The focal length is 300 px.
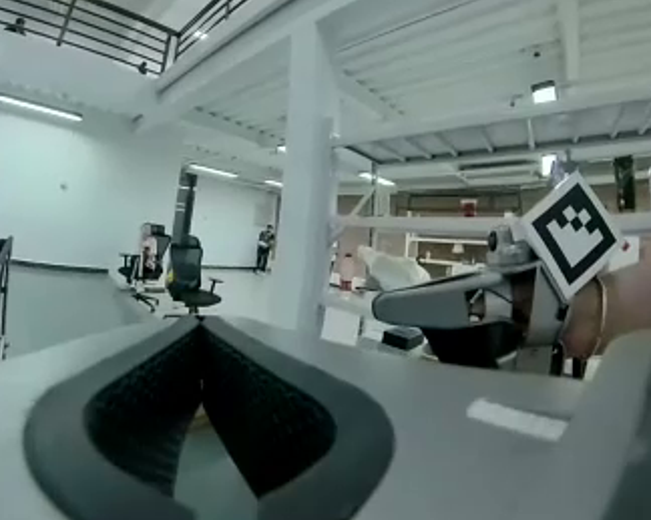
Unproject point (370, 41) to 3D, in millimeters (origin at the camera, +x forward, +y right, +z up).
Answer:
(2161, 498, 1702)

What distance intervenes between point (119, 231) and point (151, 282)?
938 millimetres

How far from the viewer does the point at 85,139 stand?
3.157 m

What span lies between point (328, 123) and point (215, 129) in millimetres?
2760

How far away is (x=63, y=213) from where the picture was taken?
314.0 centimetres

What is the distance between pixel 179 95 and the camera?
102.81 inches

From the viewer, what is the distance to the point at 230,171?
16.392ft

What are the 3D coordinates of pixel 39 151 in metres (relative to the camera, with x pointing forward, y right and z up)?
(2.662, -3.778, 1.289)

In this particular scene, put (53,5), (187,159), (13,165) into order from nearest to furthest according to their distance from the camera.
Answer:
1. (53,5)
2. (13,165)
3. (187,159)

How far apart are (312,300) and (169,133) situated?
4.173 meters

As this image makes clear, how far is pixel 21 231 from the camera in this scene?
2.712 meters

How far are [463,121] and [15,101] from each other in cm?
443.1

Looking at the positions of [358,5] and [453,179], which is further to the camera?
[453,179]

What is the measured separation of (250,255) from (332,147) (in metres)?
4.323

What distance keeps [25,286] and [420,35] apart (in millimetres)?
4534

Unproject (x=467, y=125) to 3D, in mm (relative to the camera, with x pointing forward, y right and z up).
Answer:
(1329, 668, 550)

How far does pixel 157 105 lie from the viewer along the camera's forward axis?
294.0 centimetres

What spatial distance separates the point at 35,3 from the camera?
150.5 centimetres

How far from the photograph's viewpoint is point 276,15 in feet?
5.666

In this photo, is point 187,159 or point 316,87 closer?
point 316,87

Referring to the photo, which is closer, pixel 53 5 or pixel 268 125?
pixel 53 5

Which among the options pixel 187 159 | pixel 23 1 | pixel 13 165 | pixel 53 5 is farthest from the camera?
pixel 187 159

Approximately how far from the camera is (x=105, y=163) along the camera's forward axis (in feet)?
11.422
